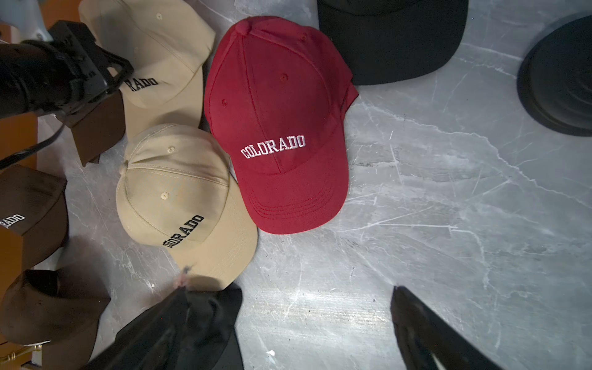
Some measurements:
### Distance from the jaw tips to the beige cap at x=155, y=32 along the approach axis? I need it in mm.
~308 mm

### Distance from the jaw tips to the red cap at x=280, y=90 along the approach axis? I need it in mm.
~165 mm

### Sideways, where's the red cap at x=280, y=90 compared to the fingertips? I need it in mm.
Left by 11 mm

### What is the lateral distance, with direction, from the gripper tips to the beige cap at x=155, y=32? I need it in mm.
Left by 205 mm

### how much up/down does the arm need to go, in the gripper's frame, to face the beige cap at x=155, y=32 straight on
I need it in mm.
Up by 135 mm

